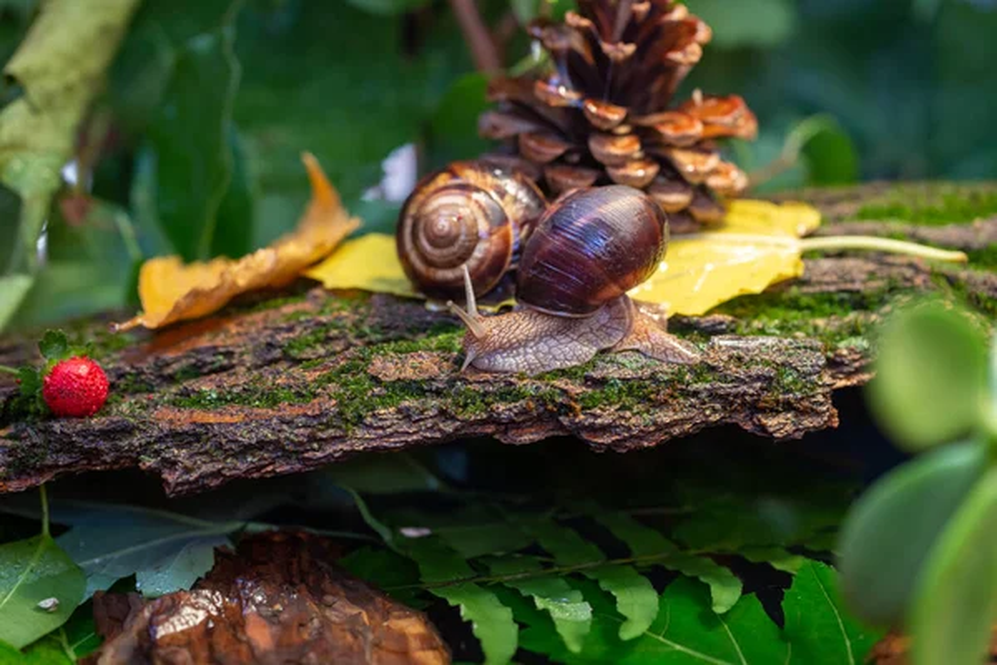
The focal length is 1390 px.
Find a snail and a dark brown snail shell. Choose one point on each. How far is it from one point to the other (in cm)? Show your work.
Snail: pixel (579, 286), depth ~ 27.3 cm
Dark brown snail shell: pixel (592, 250), depth ~ 27.0 cm
Difference in the image plane ~ 0.7 cm
Depth difference = 27.3 - 27.0 = 0.3 cm
Total distance = sqrt(difference in the image plane**2 + depth difference**2) = sqrt(0.7**2 + 0.3**2) = 0.8 cm
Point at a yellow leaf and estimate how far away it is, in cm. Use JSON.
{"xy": [685, 265], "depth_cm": 30.1}
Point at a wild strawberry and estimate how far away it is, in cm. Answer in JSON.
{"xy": [75, 388], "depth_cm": 26.7}
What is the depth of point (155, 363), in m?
0.29
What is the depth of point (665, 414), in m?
0.26
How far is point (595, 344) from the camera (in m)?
0.27
